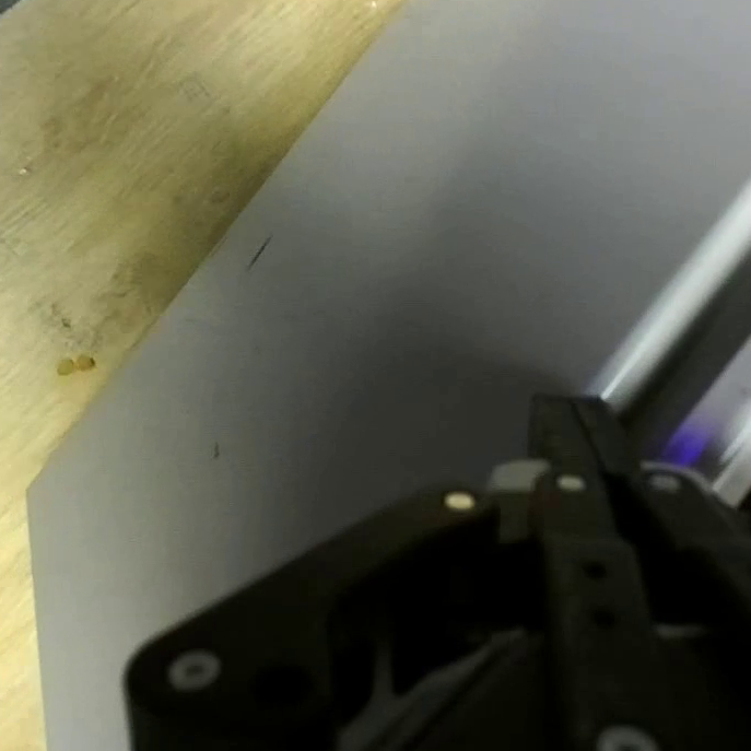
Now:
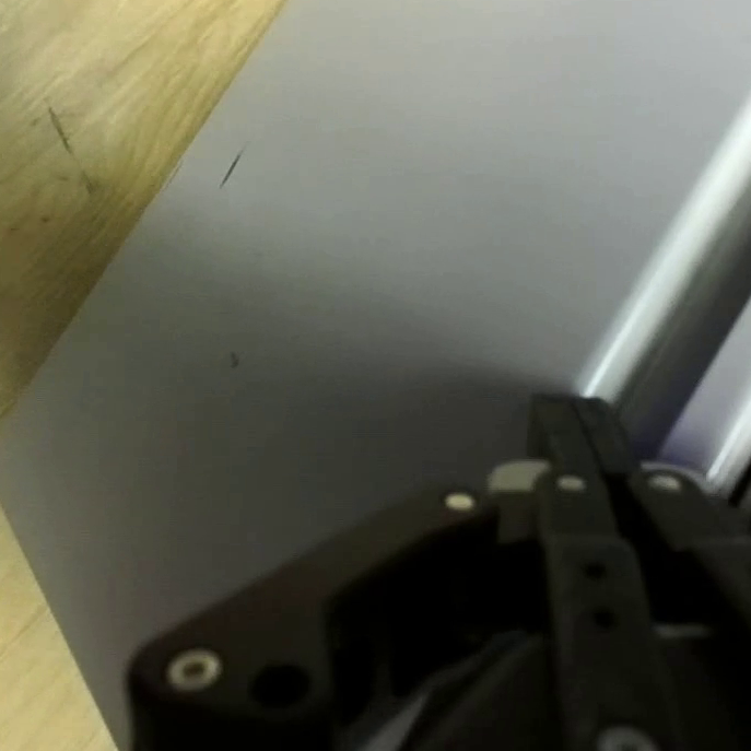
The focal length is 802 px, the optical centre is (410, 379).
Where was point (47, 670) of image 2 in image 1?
hidden
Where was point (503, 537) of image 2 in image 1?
on the gripper
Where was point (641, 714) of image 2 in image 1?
on the gripper
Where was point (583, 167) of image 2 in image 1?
hidden
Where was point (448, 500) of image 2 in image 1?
on the gripper
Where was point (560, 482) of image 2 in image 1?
on the gripper
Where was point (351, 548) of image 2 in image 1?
on the gripper
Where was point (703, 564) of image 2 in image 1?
on the gripper
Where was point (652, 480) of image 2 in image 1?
on the gripper
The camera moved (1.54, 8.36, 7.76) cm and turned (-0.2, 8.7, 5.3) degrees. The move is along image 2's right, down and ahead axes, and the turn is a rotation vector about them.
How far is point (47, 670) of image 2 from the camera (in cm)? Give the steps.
In image 1: hidden, so can't triangulate
Estimated depth ≈ 46.2 cm
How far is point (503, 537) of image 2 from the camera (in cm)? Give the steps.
In image 1: it moves with the camera, so can't triangulate
Estimated depth ≈ 11.9 cm
